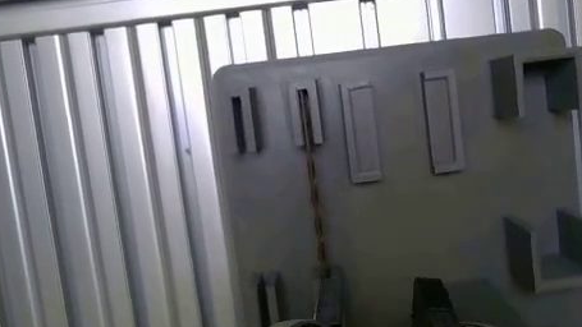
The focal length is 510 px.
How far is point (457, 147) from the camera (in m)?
0.29
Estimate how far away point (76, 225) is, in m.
0.30
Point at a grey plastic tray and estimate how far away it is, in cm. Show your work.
Location: (445, 142)
Edges: (229, 245), (577, 203)
Size in the image = sqrt((577 - 229)^2 + (245 - 203)^2) = 351 px
Physical size ≈ 20.8 cm
Distance = focal length * physical size / size in the image = 510 * 20.8 / 351 = 30.2 cm
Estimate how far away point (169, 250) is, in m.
0.30
